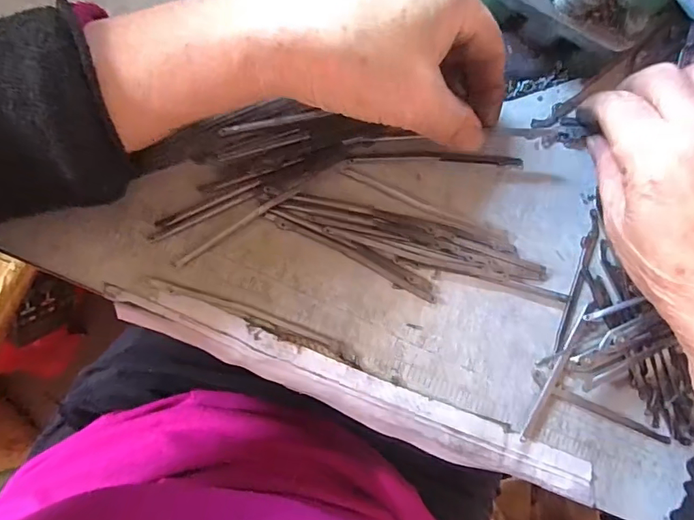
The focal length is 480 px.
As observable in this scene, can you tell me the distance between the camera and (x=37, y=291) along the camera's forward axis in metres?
0.423

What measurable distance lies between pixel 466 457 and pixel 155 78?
0.223 meters

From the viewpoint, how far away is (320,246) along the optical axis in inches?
9.43

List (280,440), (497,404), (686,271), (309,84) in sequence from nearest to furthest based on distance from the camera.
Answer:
(309,84)
(686,271)
(497,404)
(280,440)

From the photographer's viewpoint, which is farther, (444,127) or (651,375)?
(651,375)

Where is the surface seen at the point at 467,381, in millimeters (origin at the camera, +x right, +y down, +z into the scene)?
(63, 63, 253)

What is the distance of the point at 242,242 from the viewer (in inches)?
9.29

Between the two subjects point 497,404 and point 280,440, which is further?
point 280,440

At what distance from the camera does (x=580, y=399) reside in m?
0.260

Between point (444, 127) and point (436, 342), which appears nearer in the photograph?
point (444, 127)

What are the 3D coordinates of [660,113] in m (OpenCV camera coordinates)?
(0.135, -0.063, 0.208)

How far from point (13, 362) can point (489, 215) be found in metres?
0.420

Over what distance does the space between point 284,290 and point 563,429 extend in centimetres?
16.6

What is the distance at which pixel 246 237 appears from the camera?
23.6 centimetres

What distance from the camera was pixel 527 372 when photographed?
257 millimetres

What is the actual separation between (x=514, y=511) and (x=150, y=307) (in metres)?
0.521

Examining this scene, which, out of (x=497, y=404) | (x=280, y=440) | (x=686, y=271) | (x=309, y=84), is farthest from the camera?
(x=280, y=440)

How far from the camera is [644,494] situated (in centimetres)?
26.5

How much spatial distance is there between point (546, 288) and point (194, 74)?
20.3 centimetres

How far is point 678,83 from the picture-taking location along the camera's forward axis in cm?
21.0

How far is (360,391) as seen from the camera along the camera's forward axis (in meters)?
0.239

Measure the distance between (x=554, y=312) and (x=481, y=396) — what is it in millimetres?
60

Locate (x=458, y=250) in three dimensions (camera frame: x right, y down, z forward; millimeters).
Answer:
(58, -5, 250)
